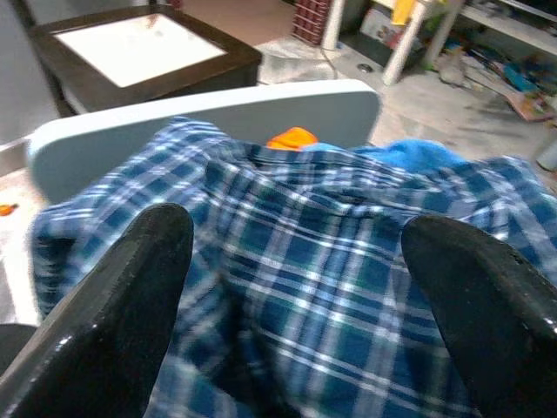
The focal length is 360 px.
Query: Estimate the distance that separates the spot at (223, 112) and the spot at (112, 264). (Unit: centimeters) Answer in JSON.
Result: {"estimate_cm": 30.2}
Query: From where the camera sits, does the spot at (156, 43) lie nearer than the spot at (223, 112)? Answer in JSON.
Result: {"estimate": false}
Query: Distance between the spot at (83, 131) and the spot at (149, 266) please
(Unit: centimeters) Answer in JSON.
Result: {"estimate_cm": 28.6}
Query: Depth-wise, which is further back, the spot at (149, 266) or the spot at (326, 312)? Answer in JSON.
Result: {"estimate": "spot at (326, 312)"}
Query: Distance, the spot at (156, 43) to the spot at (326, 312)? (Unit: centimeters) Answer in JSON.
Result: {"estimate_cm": 88.0}
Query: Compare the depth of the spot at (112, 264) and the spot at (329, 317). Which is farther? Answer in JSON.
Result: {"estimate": "spot at (329, 317)"}
